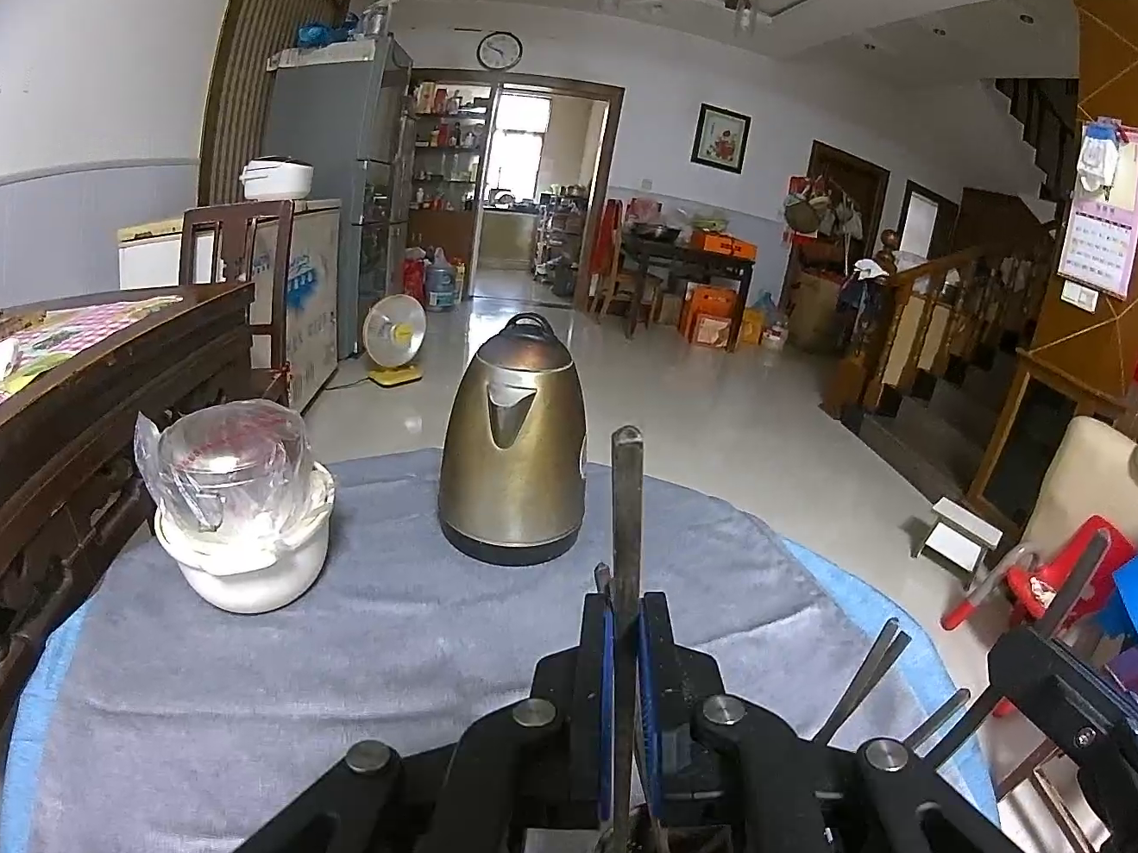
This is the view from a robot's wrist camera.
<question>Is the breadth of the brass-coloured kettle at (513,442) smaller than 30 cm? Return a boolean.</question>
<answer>True</answer>
